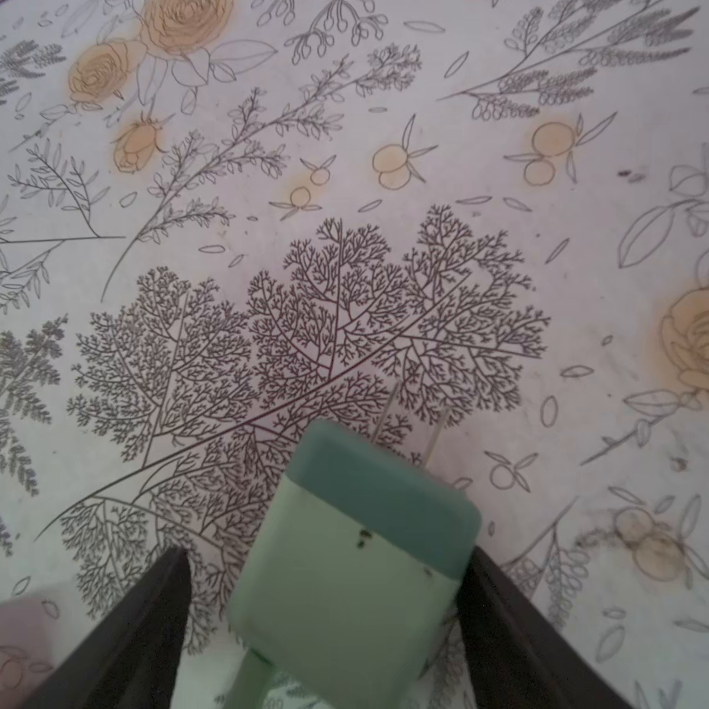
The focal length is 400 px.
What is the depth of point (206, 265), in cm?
13.3
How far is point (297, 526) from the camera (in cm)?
8.6
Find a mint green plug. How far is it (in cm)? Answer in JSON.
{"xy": [351, 553], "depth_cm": 8.3}
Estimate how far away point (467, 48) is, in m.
0.132
